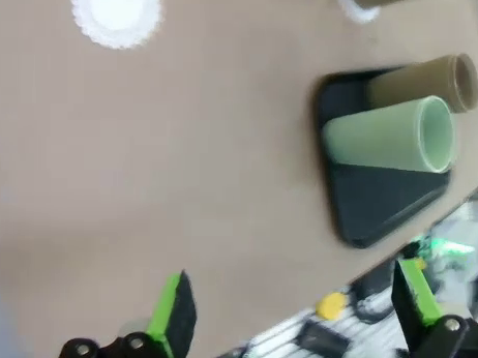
Can you estimate how wide the mint green cup @ (385, 138) actually is?
[1] 7 cm
[2] 4 cm
[3] 2 cm
=> [1]
What distance separates the mint green cup @ (385, 138) from the camera?
[1] 42 cm
[2] 26 cm
=> [1]
Report the point-to-point distance between the bare coaster @ (117, 4) and the mint green cup @ (385, 138).
[1] 9 cm
[2] 33 cm
[3] 14 cm
[4] 21 cm
=> [2]
what is distance of the black tray @ (365, 199) to the camera
[1] 56 cm
[2] 28 cm
=> [1]
